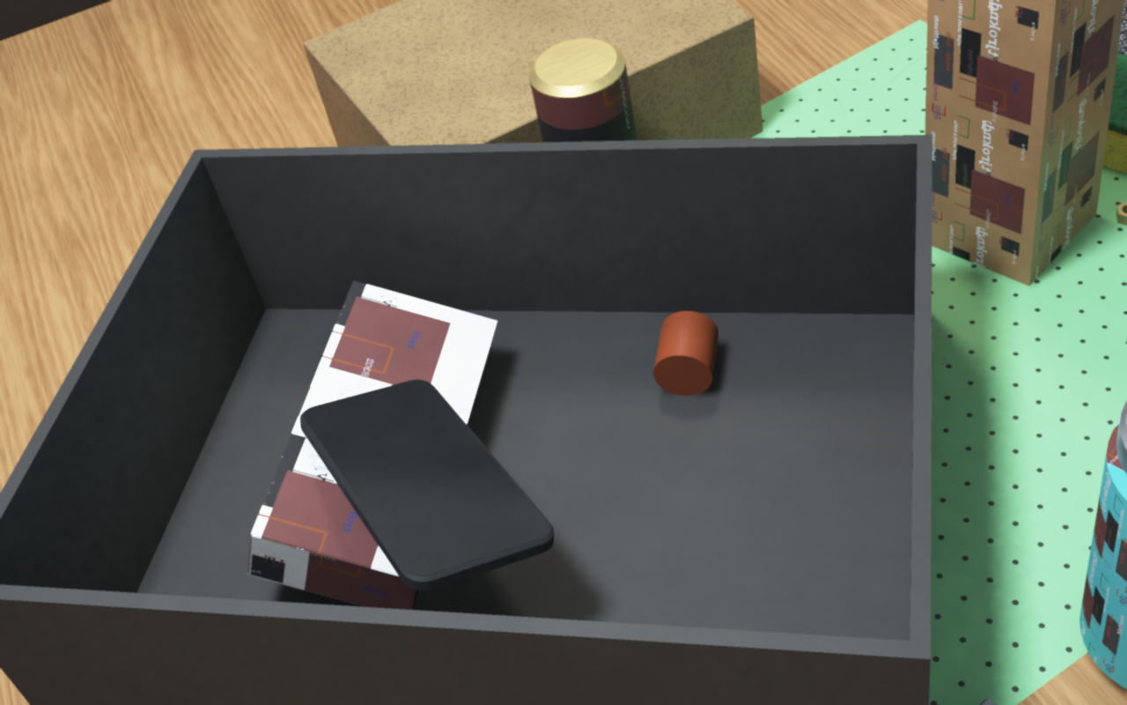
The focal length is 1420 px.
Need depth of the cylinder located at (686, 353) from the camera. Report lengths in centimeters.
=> Looks like 74 centimetres.
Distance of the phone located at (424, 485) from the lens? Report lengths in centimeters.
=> Its depth is about 65 centimetres.
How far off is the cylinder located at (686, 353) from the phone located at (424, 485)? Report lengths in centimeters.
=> It's about 17 centimetres.
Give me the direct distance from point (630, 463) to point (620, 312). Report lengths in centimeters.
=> It comes to 11 centimetres.
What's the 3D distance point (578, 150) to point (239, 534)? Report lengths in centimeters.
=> approx 27 centimetres
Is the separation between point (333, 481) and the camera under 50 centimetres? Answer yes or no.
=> no
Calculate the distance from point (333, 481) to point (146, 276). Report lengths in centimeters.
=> They're about 15 centimetres apart.
